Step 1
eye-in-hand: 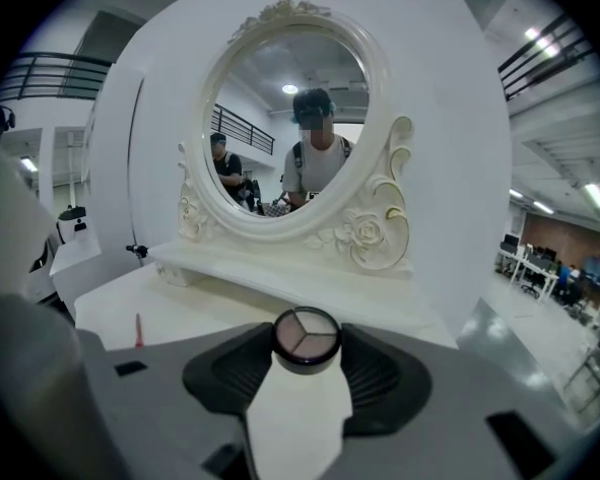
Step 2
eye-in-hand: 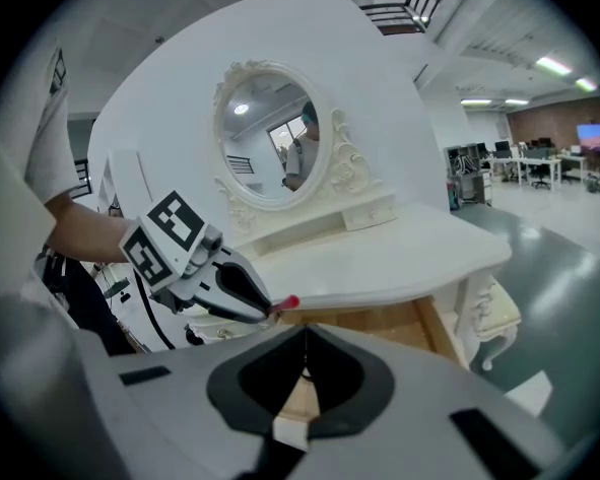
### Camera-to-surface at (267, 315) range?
about 197 mm

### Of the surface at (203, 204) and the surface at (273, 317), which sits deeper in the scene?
the surface at (203, 204)

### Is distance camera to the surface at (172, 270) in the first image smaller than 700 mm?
yep

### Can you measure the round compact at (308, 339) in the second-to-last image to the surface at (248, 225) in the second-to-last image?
about 314 mm

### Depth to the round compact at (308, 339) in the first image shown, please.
about 91 mm

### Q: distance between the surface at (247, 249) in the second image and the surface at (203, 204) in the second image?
about 406 mm

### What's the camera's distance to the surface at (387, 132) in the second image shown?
about 457 mm

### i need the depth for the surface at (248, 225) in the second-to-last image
about 358 mm

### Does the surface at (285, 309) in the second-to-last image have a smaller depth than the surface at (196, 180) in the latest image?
yep

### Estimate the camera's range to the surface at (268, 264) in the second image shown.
about 516 mm

